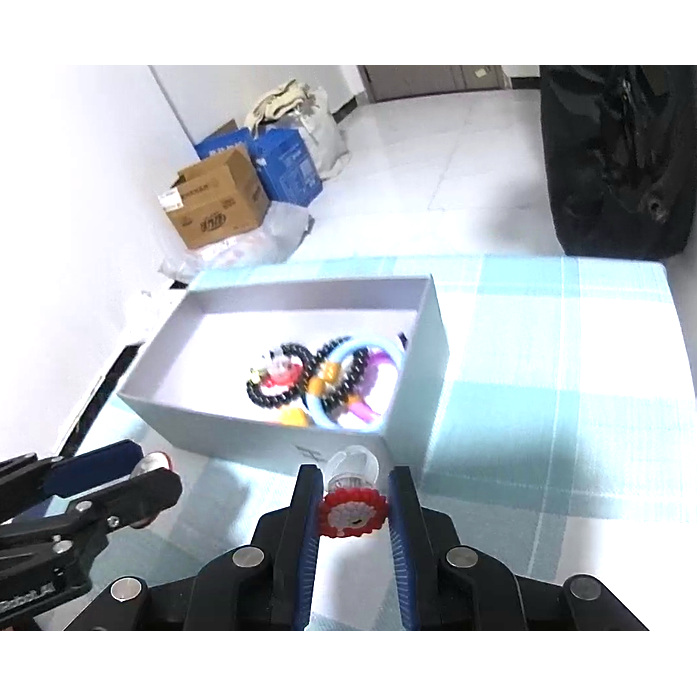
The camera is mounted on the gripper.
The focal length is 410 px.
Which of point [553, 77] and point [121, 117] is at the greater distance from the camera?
It would be point [121, 117].
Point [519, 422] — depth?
It's about 19.8 cm away.
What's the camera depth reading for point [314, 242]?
It's about 123.0 cm away.
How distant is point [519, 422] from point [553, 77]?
It's about 32.5 cm.
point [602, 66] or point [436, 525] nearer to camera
Point [436, 525] is closest.
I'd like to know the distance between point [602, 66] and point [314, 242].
Somewhere around 104.9 cm.
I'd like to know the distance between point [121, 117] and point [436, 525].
Looks like 135.6 cm.
